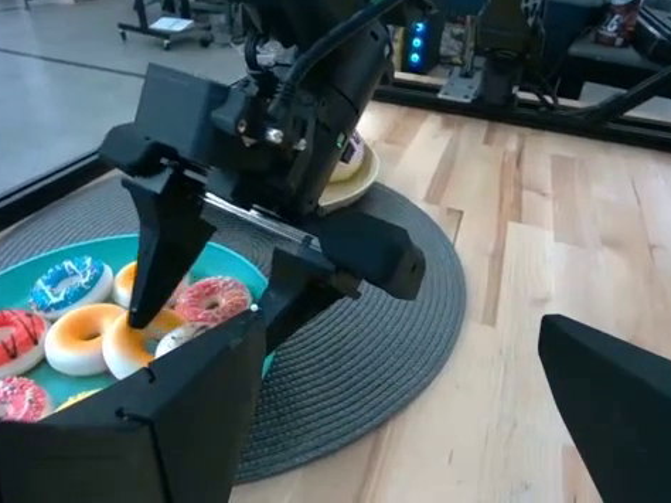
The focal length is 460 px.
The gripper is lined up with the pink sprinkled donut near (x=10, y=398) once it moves 19.0 centimeters left and 9.2 centimeters down.
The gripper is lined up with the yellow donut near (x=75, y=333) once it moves 18.0 centimeters left and 7.9 centimeters down.
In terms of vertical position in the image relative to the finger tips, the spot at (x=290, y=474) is further down.
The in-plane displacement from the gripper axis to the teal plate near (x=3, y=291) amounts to 24.3 centimeters left and 6.7 centimeters down.
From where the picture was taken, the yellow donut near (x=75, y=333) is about 26.3 centimeters away.
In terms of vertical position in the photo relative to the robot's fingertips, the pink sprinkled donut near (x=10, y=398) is further down.
